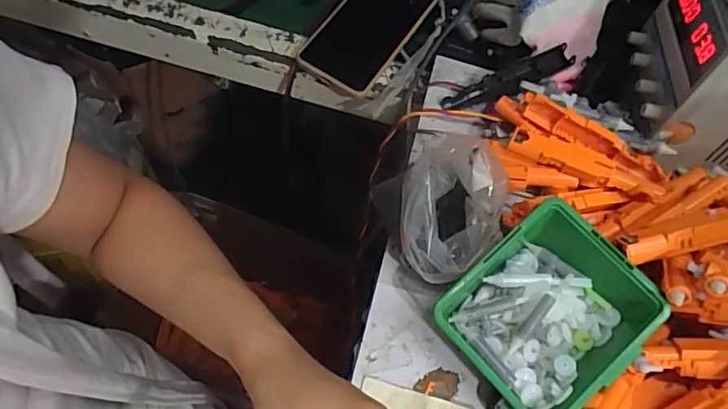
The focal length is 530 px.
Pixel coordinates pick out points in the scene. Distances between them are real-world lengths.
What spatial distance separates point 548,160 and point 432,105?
118 millimetres

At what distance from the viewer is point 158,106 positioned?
3.021 feet

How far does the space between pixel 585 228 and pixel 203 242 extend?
0.268 meters

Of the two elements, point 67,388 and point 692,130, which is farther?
point 692,130

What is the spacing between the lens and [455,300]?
386 mm

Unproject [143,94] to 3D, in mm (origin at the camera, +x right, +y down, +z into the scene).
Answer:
(-378, -188, 909)

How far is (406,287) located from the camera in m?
0.405

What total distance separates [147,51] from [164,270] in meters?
0.290

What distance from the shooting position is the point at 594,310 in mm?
386

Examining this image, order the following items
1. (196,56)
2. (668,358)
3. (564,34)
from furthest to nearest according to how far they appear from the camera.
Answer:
(196,56), (564,34), (668,358)

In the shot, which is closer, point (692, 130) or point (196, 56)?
point (692, 130)

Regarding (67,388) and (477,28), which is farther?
(477,28)

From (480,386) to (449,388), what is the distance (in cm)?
2.3

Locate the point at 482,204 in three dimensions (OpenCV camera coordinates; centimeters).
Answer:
(8.6, 0.0, 38.3)

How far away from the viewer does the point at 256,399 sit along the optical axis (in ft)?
0.929

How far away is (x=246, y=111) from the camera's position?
101.4 cm

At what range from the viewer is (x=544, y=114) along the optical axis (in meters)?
0.432

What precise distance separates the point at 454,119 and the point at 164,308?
28.4 cm

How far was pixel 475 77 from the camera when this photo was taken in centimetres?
49.6

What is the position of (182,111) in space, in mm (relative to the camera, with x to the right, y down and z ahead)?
(-356, -183, 1039)

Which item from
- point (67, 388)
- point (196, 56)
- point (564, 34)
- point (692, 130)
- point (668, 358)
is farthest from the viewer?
point (196, 56)

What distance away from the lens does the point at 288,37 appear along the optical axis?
524mm

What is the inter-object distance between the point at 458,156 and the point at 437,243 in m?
0.066
